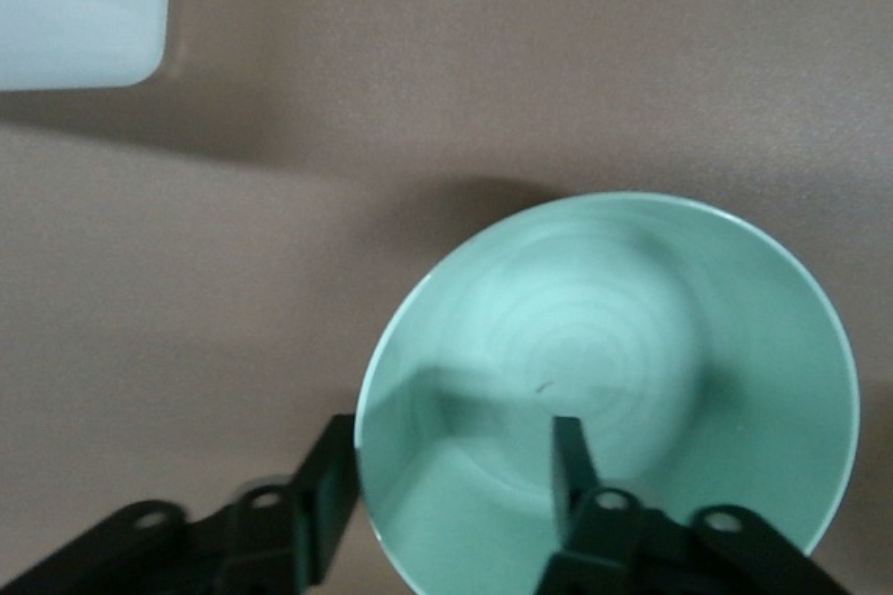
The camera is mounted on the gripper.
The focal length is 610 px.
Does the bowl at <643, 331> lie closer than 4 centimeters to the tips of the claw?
Nope
